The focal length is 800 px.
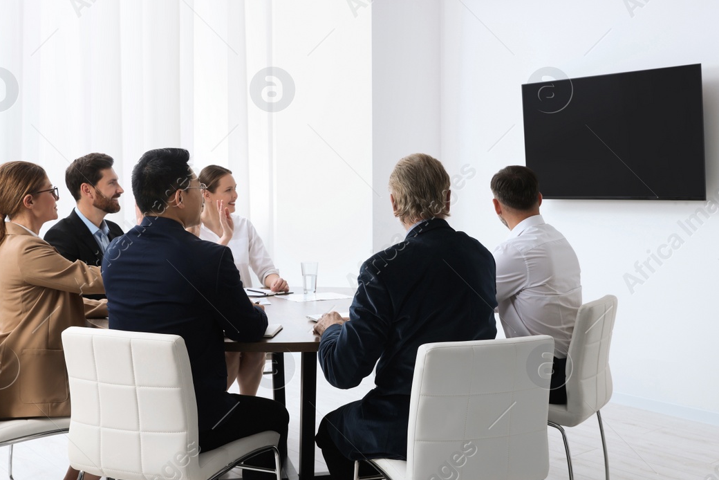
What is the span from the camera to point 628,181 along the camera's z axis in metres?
4.43

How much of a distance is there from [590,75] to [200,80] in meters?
2.81

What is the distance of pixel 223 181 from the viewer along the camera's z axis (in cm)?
385

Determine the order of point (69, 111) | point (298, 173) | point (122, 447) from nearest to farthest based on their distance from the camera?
point (122, 447)
point (69, 111)
point (298, 173)

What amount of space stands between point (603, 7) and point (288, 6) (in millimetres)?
2519

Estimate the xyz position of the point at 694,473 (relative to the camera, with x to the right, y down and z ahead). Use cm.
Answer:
(145, 101, 341)

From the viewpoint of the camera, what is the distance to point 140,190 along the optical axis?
2.48 meters

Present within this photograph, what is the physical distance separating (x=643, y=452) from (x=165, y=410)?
2456mm

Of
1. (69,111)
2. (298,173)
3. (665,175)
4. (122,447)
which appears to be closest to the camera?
(122,447)

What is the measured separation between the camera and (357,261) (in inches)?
226

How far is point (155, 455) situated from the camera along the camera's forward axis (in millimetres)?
2229

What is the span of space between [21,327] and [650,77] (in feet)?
10.8

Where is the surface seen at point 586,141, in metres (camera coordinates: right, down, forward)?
(1.33, -0.58, 4.61)

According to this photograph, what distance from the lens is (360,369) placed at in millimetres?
2305

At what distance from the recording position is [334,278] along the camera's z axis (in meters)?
5.90

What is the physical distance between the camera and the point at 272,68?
20.1 ft

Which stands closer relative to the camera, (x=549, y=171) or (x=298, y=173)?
(x=549, y=171)

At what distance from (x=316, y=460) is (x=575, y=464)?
1.17 m

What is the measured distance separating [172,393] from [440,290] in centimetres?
78

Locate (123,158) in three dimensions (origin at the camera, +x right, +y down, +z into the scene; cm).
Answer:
(-154, -53, 537)

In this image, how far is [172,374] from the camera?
217cm

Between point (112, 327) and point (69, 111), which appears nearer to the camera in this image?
point (112, 327)

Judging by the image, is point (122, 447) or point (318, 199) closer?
point (122, 447)
